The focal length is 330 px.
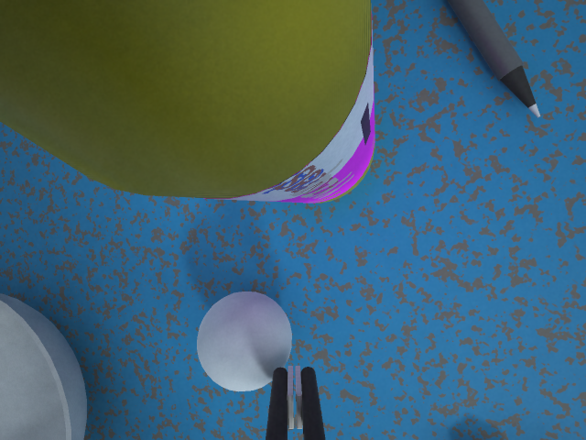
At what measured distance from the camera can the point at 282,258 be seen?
158mm

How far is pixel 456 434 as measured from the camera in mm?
142

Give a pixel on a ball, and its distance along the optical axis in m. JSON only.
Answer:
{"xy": [244, 341], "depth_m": 0.123}

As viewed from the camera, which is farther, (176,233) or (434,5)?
(176,233)

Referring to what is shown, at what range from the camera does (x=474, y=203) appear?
0.449ft

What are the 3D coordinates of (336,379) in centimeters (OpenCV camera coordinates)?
(2.0, 7.3, 15.4)

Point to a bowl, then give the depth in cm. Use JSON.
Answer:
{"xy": [35, 380], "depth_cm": 19.3}

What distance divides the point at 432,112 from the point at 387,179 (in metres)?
0.033

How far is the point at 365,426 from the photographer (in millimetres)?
151

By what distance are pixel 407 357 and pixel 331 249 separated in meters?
0.057

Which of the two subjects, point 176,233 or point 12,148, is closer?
point 176,233

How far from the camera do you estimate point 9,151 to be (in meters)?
0.196

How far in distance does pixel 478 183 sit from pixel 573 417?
9.9 centimetres

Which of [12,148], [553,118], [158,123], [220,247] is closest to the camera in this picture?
[158,123]

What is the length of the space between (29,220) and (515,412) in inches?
10.35

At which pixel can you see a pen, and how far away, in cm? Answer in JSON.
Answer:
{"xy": [495, 49], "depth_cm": 12.5}

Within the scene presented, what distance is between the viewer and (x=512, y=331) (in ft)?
0.444

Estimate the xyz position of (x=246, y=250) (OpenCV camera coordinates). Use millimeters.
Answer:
(-22, 15, 162)

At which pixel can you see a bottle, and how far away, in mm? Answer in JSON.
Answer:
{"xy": [196, 93], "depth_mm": 28}

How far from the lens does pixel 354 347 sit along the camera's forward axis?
0.496ft

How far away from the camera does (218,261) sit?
166 millimetres
